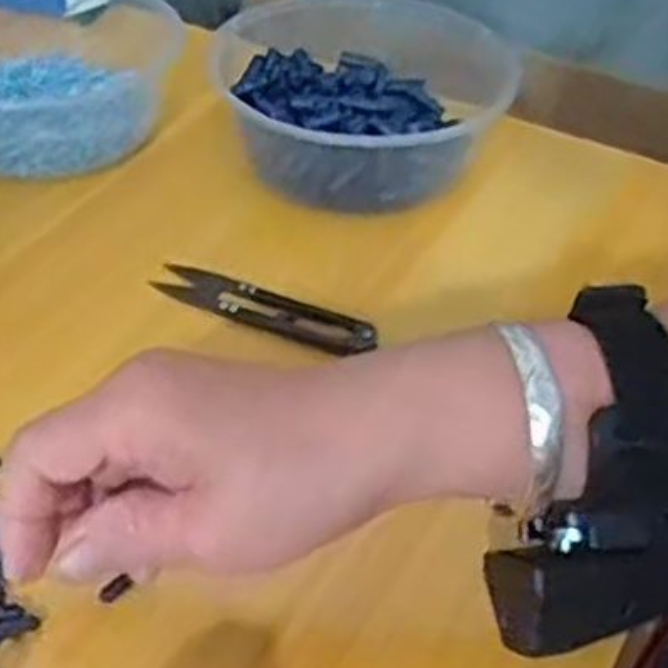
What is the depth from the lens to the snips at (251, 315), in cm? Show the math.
Edges: (161, 278), (377, 347)
Real span across the view ≈ 9.5 cm
Span in the image = √((377 - 161)² + (347 - 278)²) = 227 px
Focal length ≈ 1140 px
Distance from the camera = focal length · real span / span in the image = 1140 · 9.5 / 227 = 47.7 cm
